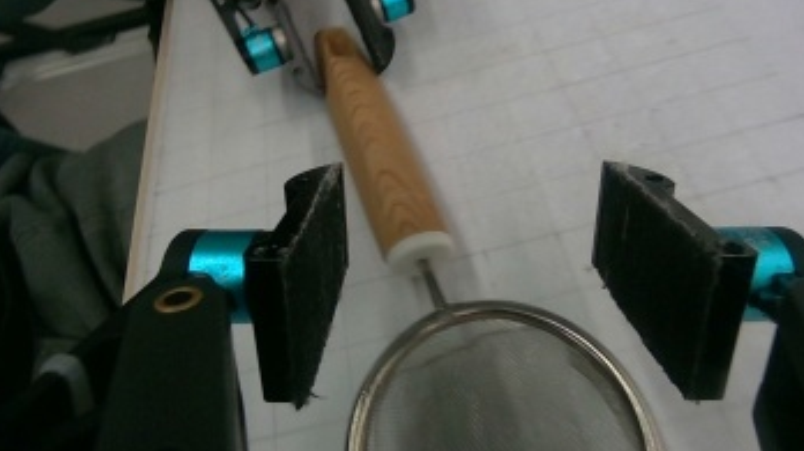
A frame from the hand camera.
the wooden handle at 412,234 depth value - 14.0 cm
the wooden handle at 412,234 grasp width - 2.1 cm
